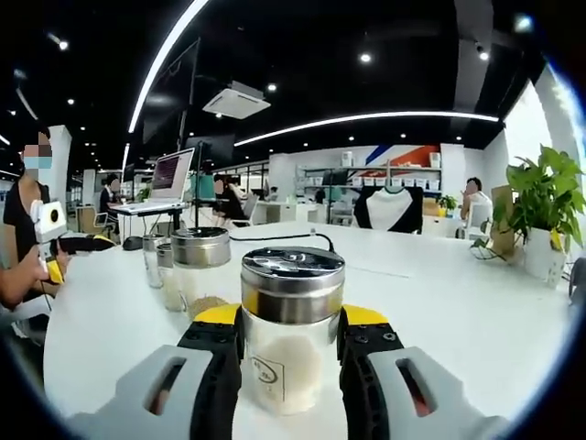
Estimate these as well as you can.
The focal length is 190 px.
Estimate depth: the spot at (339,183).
3737 millimeters
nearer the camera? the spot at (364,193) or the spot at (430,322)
The spot at (430,322)
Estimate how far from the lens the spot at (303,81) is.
2738 millimeters
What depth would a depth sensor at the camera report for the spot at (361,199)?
1183 millimeters
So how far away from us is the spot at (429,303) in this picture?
226 millimeters
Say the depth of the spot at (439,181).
3526 millimeters
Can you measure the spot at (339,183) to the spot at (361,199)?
2671 millimeters
